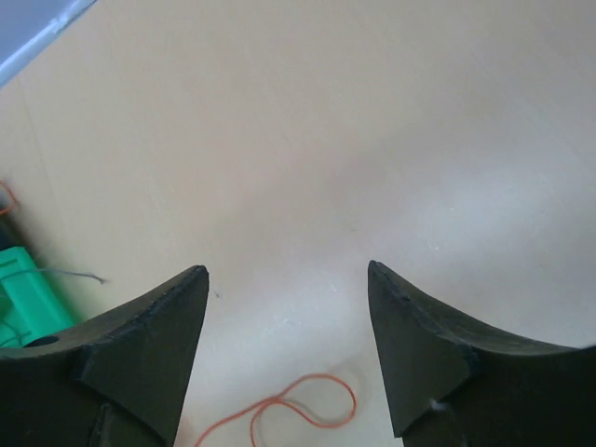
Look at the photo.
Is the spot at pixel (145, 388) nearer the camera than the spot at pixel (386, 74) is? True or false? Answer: True.
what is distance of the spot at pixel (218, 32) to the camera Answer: About 348 millimetres.
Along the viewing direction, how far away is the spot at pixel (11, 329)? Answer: About 374 millimetres.
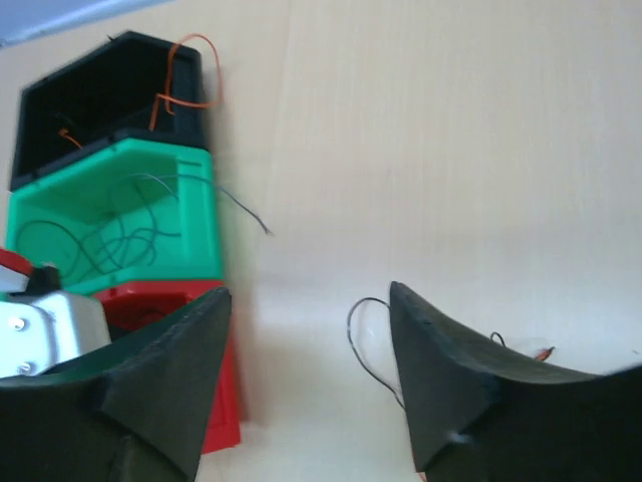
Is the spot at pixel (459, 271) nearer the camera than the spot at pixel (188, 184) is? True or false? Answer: True.
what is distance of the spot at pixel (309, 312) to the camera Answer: About 304 millimetres.
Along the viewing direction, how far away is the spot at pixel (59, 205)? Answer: About 347 millimetres.
